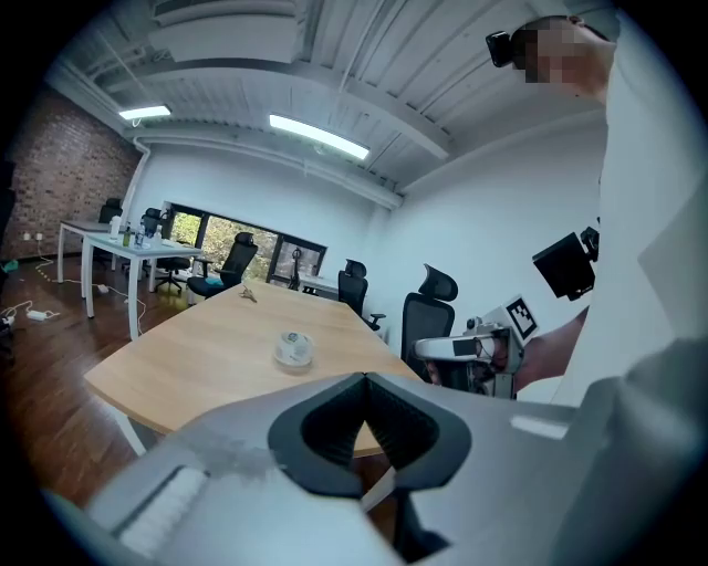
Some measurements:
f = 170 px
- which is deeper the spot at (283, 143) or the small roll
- The spot at (283, 143)
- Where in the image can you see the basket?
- I can't find the basket in this picture.
